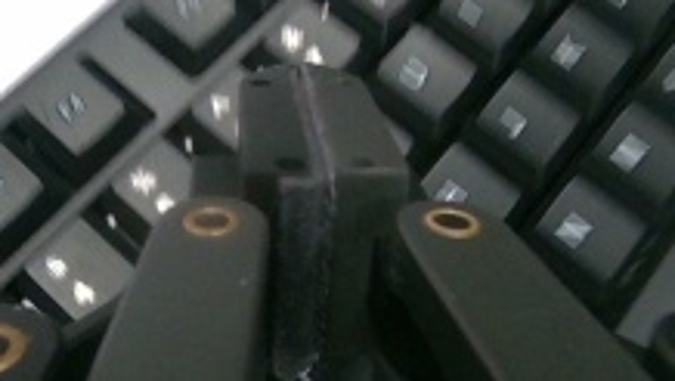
Input: What distance separates point (357,35) from the camera?
Output: Point (357,35) is at a depth of 0.124 meters.
Input: From where this photo was taken, how far away is point (4,280)?
Output: The depth of point (4,280) is 0.101 meters.
Input: So how far away from us is the key rows at (549,48) in this picture?
Output: In this image, the depth of the key rows at (549,48) is roughly 0.129 meters.
Input: For the log: distance between the key rows at (549,48) and point (410,373)?
Output: The key rows at (549,48) and point (410,373) are 0.074 meters apart.
Input: If I'm looking through this camera, how far away is point (648,35)?
Output: Relative to the camera, point (648,35) sits at a depth of 0.134 meters.
